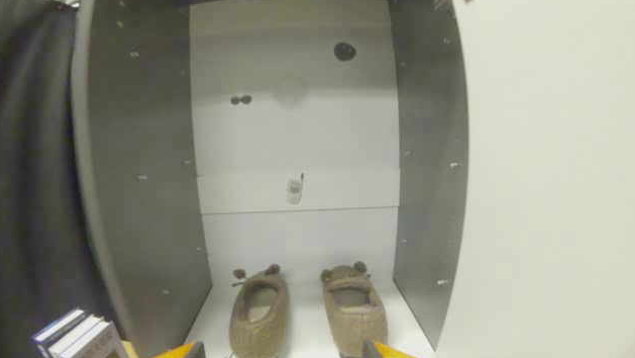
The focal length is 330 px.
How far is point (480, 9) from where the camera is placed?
0.769 feet

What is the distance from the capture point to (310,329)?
0.42 meters

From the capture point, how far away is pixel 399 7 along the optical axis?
470 mm

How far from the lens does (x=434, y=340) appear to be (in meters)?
0.35

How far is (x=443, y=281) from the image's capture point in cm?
35.4

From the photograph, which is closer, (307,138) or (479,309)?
(479,309)

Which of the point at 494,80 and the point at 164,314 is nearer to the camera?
the point at 494,80

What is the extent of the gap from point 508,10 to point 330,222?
1.535 feet

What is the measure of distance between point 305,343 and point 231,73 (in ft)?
1.63

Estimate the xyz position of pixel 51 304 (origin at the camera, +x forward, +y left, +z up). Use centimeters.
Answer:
(62.9, 73.3, -37.1)

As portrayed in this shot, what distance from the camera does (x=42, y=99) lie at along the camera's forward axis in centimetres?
68.0

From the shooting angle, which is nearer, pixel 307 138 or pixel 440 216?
pixel 440 216

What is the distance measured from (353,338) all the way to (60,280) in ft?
2.77

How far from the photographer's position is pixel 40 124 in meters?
0.68

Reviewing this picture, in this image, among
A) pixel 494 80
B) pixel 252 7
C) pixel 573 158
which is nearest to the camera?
pixel 573 158

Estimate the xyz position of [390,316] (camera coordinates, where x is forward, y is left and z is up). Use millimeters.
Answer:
(448, -113, -231)

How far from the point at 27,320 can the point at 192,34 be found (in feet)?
2.84

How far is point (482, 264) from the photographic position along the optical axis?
270 millimetres

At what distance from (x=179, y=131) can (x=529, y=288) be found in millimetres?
485

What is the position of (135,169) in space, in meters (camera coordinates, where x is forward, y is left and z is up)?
(0.327, 0.199, 0.017)

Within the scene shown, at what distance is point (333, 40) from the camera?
537mm

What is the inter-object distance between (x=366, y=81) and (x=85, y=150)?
1.486 ft

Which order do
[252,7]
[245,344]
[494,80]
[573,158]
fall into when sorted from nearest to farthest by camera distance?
[573,158] < [494,80] < [245,344] < [252,7]
